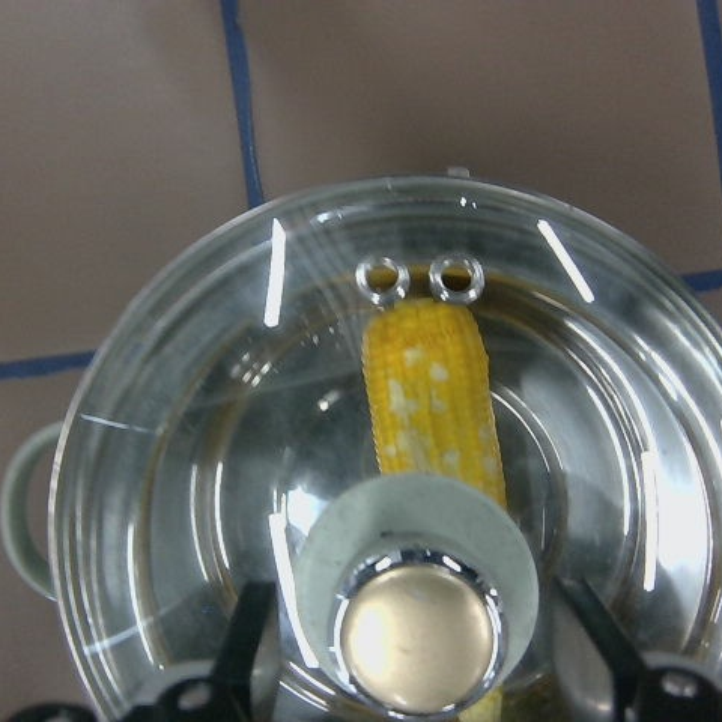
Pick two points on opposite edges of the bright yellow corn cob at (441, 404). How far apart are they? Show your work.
True size ~ 4.8 cm
Opposite edges: (371, 415), (490, 398)
Size in pixels = sqrt((490 - 371)**2 + (415 - 398)**2) = 120 px
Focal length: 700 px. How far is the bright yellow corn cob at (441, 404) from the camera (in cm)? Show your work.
Depth = focal length * true size / size in pixels = 700 * 4.8 / 120 = 28.0 cm
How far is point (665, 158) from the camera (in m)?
0.350
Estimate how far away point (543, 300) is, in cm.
24.7
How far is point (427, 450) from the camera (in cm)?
27.2
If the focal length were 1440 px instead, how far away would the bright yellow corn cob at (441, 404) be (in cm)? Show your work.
Depth = focal length * true size / size in pixels = 1440 * 4.8 / 120 = 57.6 cm
